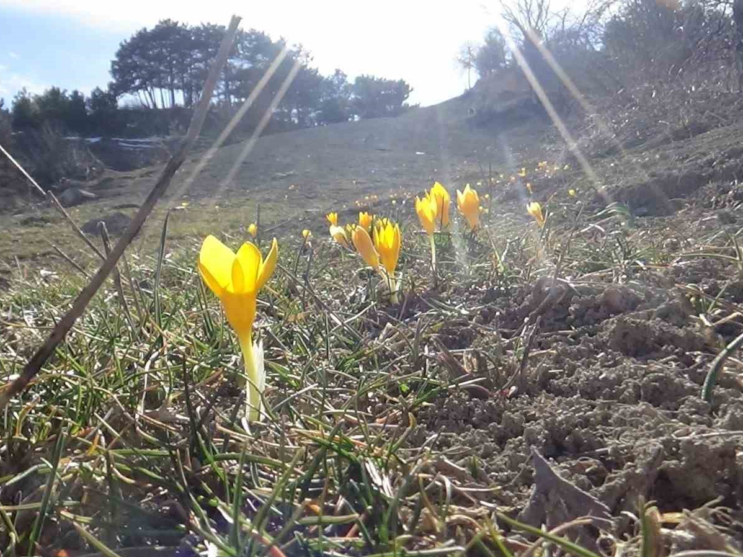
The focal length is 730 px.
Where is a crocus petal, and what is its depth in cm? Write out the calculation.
Position in the image: (216, 264)
Edge pixels: (212, 236), (219, 297)
Size in the image = sqrt((219 - 212)**2 + (297 - 236)**2) = 61 px
Real size ~ 2.4 cm
Distance from the camera = focal length * real size / size in the image = 730 * 2.4 / 61 = 28.7 cm
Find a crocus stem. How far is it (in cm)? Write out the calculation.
Position in the image: (250, 376)
Edge pixels: (245, 332), (255, 420)
Size in the image = sqrt((255 - 245)**2 + (420 - 332)**2) = 89 px
Real size ~ 3.8 cm
Distance from the camera = focal length * real size / size in the image = 730 * 3.8 / 89 = 31.2 cm
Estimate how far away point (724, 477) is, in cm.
25.1
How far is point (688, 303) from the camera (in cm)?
39.8
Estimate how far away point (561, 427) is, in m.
0.295
